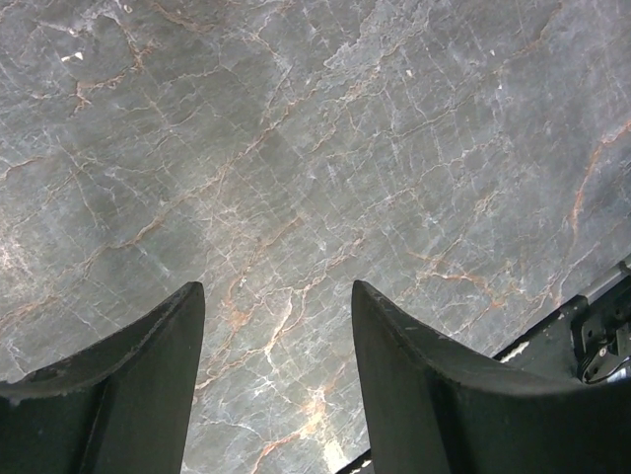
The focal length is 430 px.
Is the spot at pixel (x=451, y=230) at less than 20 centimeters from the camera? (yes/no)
No
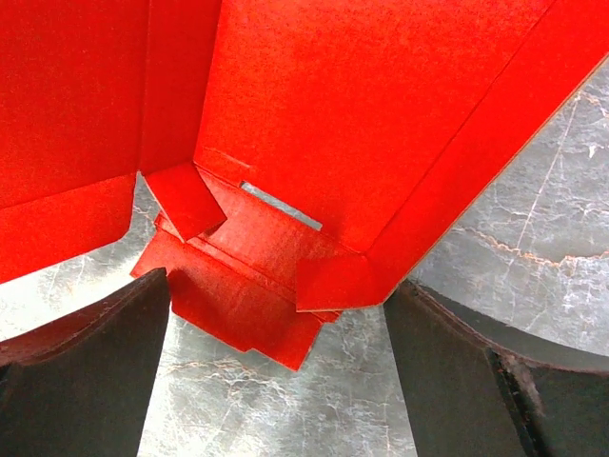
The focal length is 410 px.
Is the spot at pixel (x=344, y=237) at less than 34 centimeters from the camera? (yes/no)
Yes
